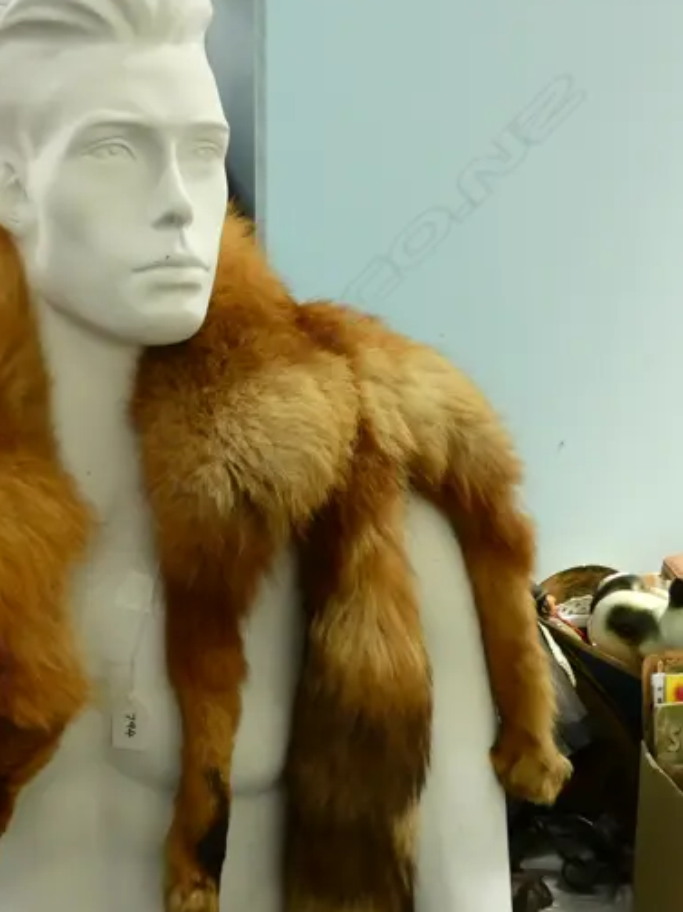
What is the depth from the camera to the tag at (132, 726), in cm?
86.0
